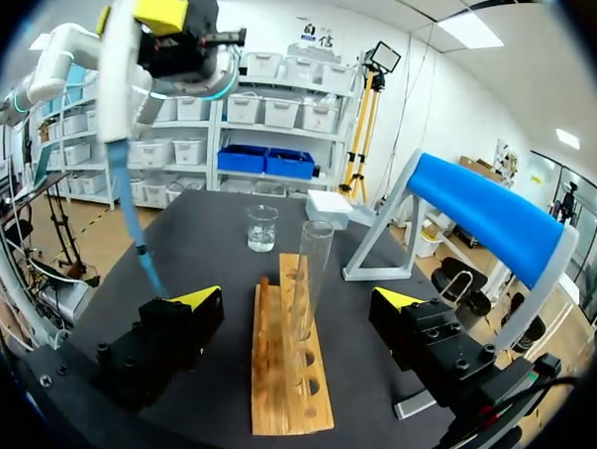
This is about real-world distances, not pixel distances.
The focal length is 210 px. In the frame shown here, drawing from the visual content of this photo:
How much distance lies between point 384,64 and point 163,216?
1.796 meters

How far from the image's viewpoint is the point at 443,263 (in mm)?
942

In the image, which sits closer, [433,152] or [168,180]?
[168,180]

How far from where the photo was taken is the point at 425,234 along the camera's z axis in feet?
6.280

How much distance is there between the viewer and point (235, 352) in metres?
0.231

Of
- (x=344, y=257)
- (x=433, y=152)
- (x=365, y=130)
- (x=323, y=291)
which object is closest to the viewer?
(x=323, y=291)

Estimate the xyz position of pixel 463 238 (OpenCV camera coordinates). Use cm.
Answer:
(257.7, 24.5, 250.5)

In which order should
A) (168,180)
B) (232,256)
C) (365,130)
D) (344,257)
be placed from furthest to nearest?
(365,130) > (168,180) > (344,257) > (232,256)

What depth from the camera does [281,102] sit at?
1437 millimetres

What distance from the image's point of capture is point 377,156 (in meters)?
2.327

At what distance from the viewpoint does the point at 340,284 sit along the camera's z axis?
15.19 inches

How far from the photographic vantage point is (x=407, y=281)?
409 millimetres

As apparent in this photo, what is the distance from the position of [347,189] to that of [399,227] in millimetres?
1299

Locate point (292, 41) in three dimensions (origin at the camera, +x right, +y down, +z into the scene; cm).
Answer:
(-6.4, -197.6, 161.3)

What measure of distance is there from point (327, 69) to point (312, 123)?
52.2cm

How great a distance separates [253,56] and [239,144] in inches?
40.75

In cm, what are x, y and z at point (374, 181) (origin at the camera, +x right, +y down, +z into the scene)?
(96.4, -53.3, 248.3)

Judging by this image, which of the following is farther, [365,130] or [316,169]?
[365,130]

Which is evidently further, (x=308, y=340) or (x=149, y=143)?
(x=149, y=143)

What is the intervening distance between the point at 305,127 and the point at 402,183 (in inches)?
59.27

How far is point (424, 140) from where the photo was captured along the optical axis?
89.66 inches

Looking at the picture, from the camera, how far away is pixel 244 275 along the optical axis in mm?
372

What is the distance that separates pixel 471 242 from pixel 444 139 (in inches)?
60.91
